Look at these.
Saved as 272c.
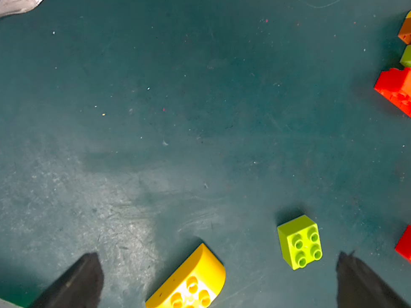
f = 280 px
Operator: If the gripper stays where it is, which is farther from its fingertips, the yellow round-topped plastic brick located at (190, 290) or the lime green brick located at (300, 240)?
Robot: The lime green brick.
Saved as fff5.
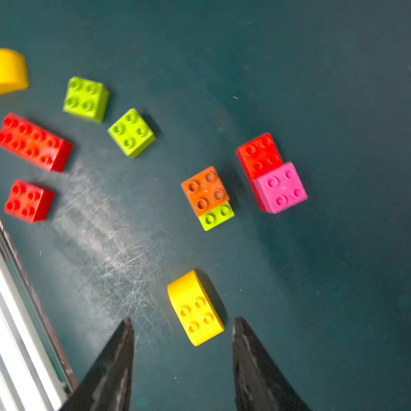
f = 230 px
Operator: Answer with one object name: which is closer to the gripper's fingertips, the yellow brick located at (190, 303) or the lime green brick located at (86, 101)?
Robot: The yellow brick.
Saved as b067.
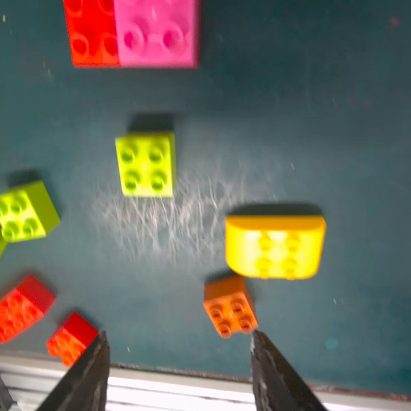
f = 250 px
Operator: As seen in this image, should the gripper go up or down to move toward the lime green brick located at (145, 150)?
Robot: Up.
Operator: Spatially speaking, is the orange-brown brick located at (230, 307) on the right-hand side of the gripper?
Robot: Yes.
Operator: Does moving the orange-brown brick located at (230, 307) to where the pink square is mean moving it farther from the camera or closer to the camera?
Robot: Closer.
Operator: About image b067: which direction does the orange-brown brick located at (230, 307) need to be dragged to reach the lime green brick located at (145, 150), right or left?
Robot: Left.
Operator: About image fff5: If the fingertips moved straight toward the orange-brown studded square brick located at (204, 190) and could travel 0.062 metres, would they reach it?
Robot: No.
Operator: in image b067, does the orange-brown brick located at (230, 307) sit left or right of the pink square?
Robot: Right.
